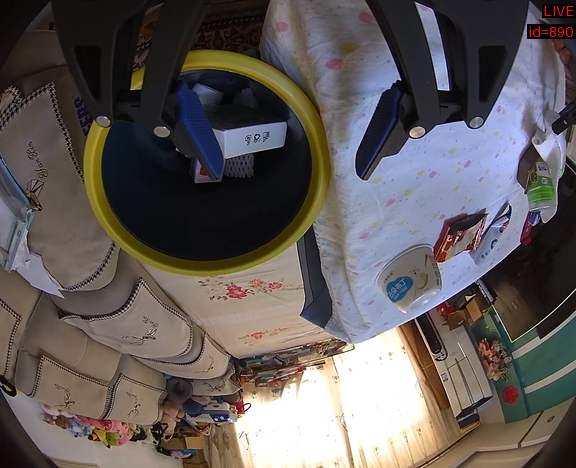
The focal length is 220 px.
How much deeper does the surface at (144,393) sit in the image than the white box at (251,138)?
About 0.850 m further away.
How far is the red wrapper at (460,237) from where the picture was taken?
It's about 0.219 m away.
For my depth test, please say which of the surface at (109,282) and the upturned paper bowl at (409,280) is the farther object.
The surface at (109,282), by depth.
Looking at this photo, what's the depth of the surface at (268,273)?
1.062 m, roughly.
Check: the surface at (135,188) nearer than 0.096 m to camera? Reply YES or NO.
NO.
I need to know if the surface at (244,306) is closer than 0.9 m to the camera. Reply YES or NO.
NO.
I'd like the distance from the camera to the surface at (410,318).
About 0.377 m.
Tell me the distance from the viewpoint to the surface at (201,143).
Roughly 0.084 m from the viewpoint.
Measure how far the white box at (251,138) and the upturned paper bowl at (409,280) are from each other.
Roughly 0.224 m in a straight line.
